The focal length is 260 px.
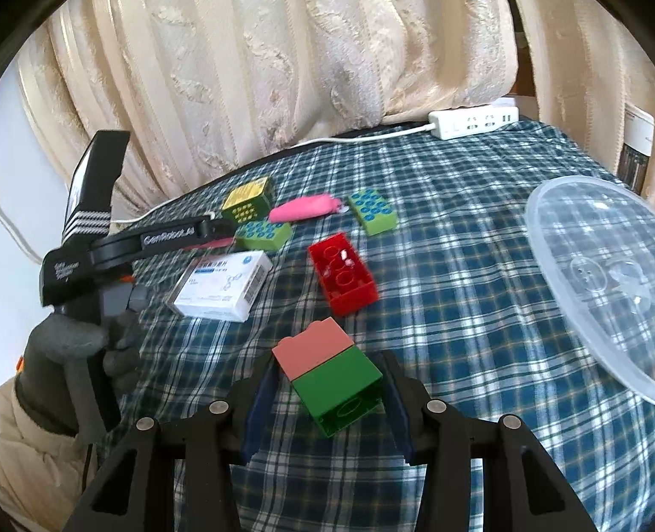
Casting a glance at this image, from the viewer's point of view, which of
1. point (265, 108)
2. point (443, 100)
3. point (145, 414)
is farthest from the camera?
point (265, 108)

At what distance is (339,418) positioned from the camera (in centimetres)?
9.8

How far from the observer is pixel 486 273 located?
165 mm

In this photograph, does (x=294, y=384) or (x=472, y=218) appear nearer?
(x=294, y=384)

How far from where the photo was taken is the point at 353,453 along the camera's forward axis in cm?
11.1

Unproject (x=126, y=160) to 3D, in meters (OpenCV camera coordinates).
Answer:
(-0.502, -0.278, 0.475)

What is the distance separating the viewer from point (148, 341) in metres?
0.226

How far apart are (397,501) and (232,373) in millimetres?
136

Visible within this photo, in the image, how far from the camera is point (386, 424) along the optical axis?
0.118m

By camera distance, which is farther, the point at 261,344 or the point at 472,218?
the point at 472,218

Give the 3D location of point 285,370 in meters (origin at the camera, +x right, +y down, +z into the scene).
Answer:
(-0.018, 0.043, 0.101)

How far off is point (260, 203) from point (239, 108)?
293 millimetres

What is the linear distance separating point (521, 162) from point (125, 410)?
53.7cm

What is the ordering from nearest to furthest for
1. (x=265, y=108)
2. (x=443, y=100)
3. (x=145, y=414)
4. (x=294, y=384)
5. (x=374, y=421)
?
(x=294, y=384)
(x=374, y=421)
(x=145, y=414)
(x=443, y=100)
(x=265, y=108)

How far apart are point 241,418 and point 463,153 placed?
0.381 m

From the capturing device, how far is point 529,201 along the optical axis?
0.517 feet

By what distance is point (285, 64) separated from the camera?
0.375 meters

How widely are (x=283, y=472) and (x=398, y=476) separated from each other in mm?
63

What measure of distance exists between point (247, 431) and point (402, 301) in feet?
0.443

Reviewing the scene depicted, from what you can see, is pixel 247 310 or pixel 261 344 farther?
pixel 247 310

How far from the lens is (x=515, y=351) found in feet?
0.387

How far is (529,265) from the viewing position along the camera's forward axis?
0.508ft

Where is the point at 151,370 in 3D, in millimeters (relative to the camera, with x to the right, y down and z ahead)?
(-170, 95, 195)
